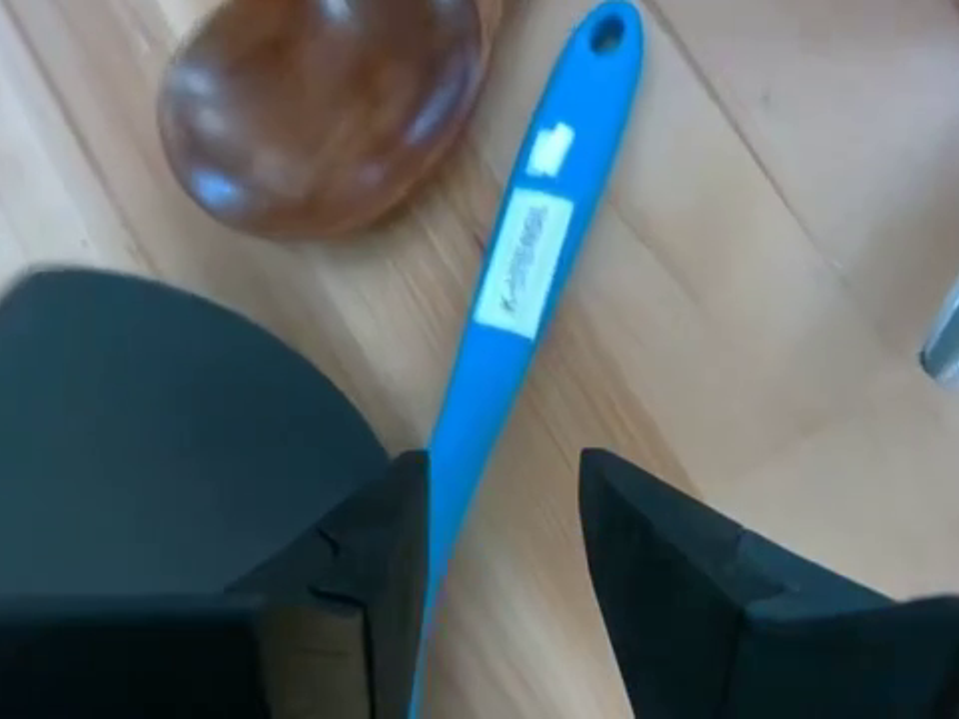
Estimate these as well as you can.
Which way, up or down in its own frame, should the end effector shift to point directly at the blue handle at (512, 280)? Up
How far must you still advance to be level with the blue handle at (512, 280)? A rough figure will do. Approximately 0.02 m
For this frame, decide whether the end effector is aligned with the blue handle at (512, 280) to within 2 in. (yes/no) Yes
